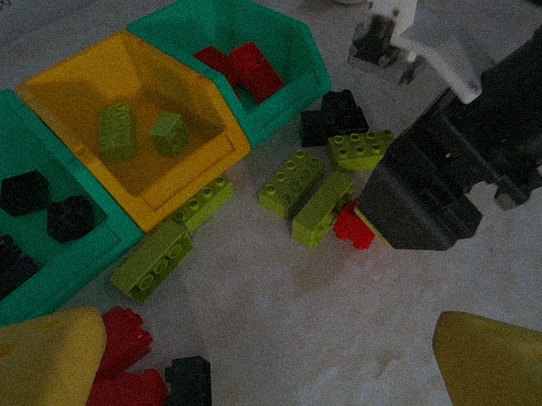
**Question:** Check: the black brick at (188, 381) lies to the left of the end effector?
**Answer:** Yes.

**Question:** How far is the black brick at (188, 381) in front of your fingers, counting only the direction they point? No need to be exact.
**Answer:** Close to 7 centimetres.

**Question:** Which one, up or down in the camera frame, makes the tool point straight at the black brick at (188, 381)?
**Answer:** Down.

